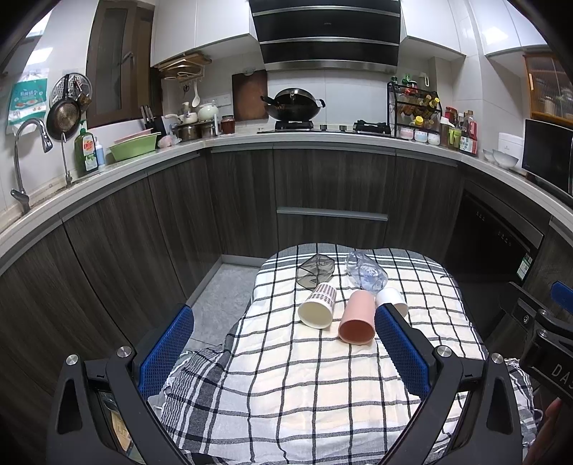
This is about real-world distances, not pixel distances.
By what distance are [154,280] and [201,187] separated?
0.559 metres

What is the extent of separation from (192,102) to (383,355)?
73.47 inches

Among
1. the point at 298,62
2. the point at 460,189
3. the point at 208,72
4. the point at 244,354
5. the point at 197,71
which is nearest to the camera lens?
the point at 244,354

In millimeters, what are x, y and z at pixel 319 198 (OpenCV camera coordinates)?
(181, -230, 1105)

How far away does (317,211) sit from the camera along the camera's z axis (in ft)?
3.749

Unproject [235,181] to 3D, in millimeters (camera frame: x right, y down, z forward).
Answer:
(-266, -337, 1151)

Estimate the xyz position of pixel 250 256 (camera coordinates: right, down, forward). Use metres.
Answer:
(-0.213, 0.087, 1.397)

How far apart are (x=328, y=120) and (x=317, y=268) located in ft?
4.129

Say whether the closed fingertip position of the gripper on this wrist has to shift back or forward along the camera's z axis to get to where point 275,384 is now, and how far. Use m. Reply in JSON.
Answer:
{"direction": "forward", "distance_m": 0.205}

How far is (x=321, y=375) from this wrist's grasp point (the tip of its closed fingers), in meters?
0.310

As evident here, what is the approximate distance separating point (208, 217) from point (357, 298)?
3.359 feet

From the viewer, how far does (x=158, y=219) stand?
0.815 meters

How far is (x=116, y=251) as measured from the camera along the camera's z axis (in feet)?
1.980

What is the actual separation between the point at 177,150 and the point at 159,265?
517mm

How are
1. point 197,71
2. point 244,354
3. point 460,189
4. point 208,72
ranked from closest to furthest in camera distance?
point 244,354, point 460,189, point 197,71, point 208,72

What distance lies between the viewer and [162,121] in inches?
47.13

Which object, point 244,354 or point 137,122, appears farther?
point 137,122

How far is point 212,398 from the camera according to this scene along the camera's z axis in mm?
289

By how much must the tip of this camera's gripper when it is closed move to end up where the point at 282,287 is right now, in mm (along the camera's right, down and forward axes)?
(-3, 82, 440)

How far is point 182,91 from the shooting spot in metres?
1.318

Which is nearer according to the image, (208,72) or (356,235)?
(356,235)

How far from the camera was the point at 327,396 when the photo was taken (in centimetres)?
30.8

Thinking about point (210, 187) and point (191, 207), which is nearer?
point (191, 207)

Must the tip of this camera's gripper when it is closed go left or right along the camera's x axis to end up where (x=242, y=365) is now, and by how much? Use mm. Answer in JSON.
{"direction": "left", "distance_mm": 78}

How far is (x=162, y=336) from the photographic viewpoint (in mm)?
77

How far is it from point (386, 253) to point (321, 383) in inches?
19.47

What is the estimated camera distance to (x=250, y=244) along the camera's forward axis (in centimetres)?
134.8
